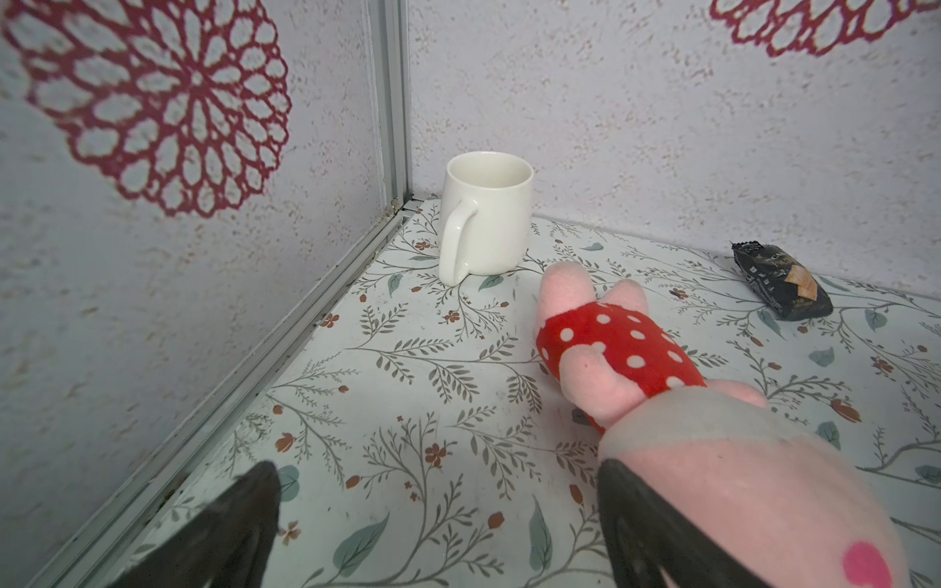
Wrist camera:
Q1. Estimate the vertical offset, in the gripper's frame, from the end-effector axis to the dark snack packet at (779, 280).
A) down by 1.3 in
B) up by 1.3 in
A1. A

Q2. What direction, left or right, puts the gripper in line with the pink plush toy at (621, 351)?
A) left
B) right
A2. B

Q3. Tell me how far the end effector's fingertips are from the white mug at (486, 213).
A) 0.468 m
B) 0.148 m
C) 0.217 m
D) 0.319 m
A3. C

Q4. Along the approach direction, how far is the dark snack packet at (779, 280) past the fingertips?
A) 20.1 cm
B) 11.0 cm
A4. A

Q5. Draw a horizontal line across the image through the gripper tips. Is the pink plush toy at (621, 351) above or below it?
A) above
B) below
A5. A

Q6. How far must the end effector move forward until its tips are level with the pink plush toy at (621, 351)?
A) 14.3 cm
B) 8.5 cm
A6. B

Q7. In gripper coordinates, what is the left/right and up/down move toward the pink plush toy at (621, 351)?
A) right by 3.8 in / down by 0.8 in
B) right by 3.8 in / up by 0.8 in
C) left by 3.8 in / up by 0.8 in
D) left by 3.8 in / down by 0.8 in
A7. A

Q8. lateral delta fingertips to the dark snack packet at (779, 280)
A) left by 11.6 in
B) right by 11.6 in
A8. B

